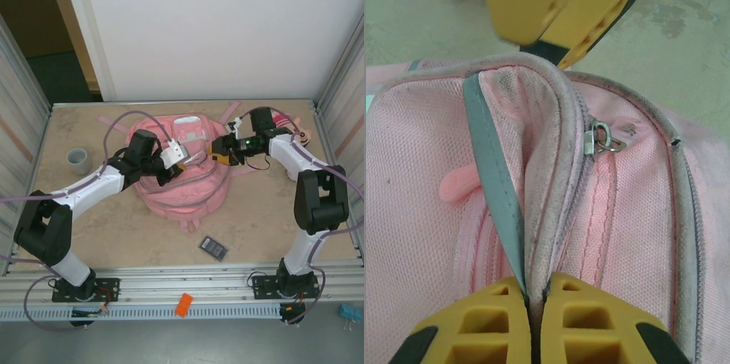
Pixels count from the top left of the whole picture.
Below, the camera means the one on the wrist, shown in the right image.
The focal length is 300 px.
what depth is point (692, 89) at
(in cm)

31.9 cm

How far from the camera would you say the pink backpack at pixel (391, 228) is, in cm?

13.7 cm

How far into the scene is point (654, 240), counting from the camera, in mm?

113 mm

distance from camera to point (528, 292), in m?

0.076 m

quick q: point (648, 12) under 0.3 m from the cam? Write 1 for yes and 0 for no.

0

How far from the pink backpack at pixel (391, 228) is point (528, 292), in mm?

92 mm

